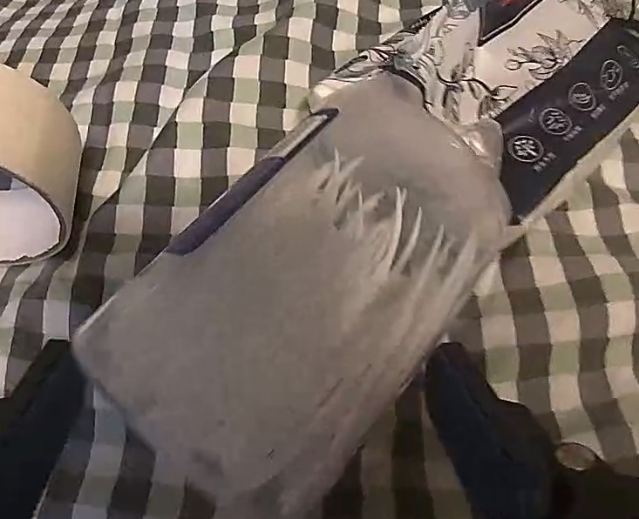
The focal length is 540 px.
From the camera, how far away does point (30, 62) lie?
20.7 centimetres

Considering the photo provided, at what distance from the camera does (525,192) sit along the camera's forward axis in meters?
0.143

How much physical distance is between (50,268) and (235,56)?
10.2cm

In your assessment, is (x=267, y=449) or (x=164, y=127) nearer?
(x=267, y=449)

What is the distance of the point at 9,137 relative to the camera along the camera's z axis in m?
0.115

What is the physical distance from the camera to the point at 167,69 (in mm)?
199

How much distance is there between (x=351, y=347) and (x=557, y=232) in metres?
0.089

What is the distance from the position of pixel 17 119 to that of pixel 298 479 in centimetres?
10.9

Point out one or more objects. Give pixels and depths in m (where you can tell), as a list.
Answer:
- floral wipes pack [536, 83]: 0.146 m
- clear plastic cup [301, 292]

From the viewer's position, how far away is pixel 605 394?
0.432 ft

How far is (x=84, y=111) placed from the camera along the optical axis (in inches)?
7.47

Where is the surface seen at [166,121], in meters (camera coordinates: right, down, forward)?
(-0.056, -0.050, 0.187)

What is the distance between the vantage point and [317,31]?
19.4 centimetres

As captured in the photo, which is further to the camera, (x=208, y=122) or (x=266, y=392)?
(x=208, y=122)

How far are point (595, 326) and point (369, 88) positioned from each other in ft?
0.306

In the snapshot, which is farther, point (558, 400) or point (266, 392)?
point (558, 400)

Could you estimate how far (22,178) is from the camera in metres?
0.118

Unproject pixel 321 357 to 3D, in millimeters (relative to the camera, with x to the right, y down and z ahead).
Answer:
(1, 19, 104)
